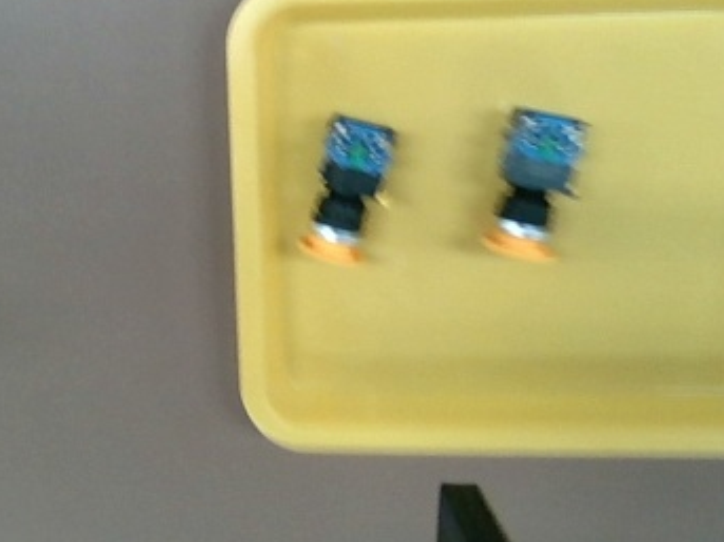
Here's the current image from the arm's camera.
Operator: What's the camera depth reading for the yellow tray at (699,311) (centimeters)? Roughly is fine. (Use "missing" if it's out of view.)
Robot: 49 centimetres
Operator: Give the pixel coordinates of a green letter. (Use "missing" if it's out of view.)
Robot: missing
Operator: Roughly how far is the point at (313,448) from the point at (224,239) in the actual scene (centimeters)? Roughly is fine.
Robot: 14 centimetres
